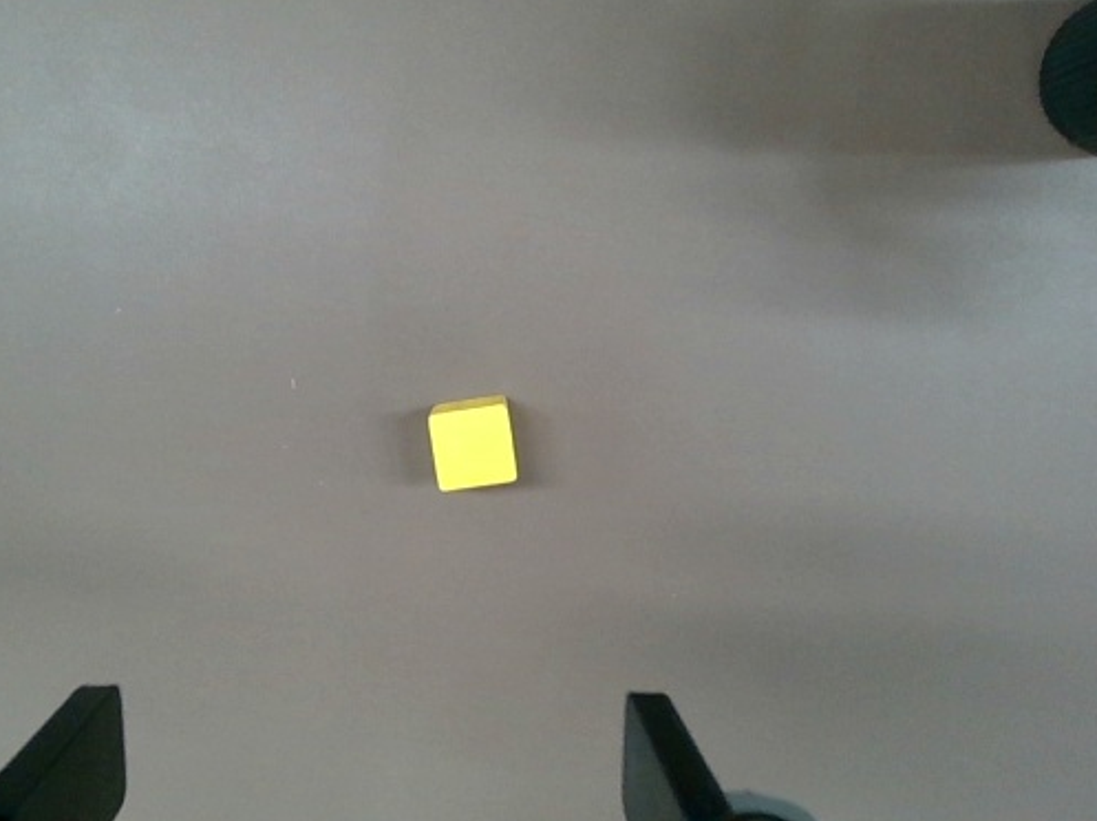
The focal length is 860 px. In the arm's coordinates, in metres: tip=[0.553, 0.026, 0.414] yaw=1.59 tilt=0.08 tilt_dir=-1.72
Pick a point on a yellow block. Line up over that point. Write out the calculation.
Yellow block: at (473, 453)
Going straight down, the gripper lands at: (460, 437)
Gap right in the image ≈ 0.007 m
Gap up in the image ≈ -0.010 m
Image right, in the arm's axes = (cos(yaw), sin(yaw)) = (cos(1.59), sin(1.59)) = (-0.019, 1.000)
Image up, in the arm's axes = (-sin(yaw), cos(yaw)) = (-1.000, -0.019)
Move = gap right × image right + gap up × image up = 0.007 × (-0.019, 1.000) + (-0.010) × (-1.000, -0.019) = (0.010, 0.007) m
Target = tip + move = (0.553, 0.026) + (0.010, 0.007) = (0.563, 0.033) m
Length of the move = √(0.010² + 0.007²) = 0.012 m
Lined up before moving (within 0.02 m)? 0.012 < 0.02, so yes
